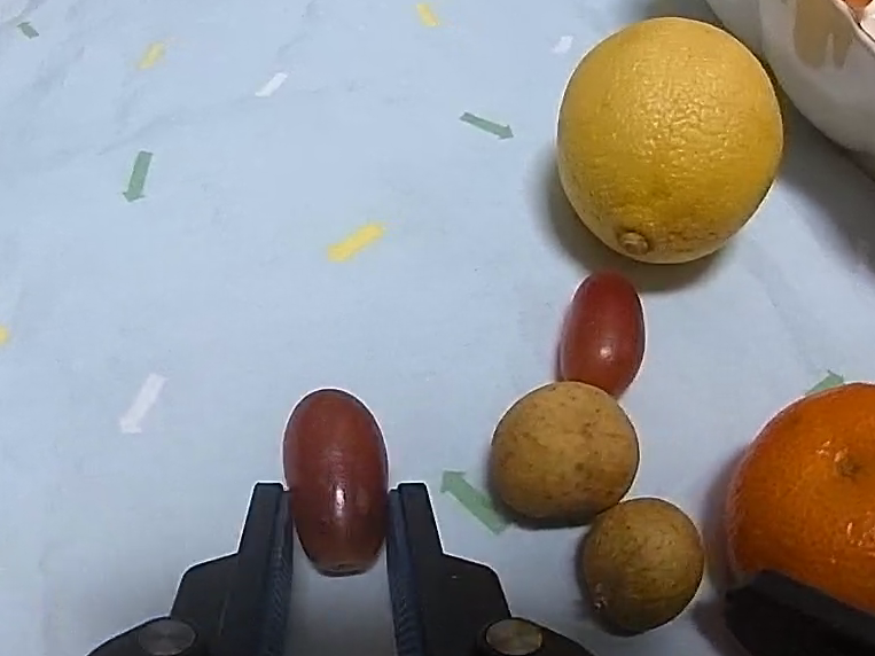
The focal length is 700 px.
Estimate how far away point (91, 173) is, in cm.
18.5
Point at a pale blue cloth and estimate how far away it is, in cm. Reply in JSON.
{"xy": [116, 293], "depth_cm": 16.1}
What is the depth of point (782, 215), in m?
0.166
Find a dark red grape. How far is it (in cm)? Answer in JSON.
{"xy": [334, 469], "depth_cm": 11.8}
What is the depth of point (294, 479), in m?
0.121
